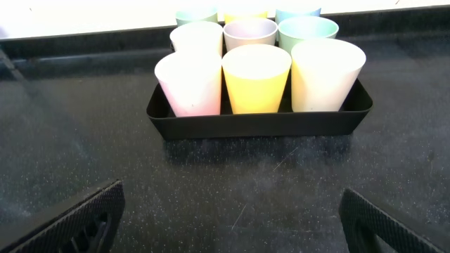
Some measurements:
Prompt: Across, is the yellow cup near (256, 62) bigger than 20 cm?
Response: Nope.

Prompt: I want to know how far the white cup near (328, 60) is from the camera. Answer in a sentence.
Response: Measured from the camera, the white cup near (328, 60) is 26.9 cm away.

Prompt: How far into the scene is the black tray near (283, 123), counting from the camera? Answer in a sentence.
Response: The black tray near (283, 123) appears at a camera distance of 26.2 cm.

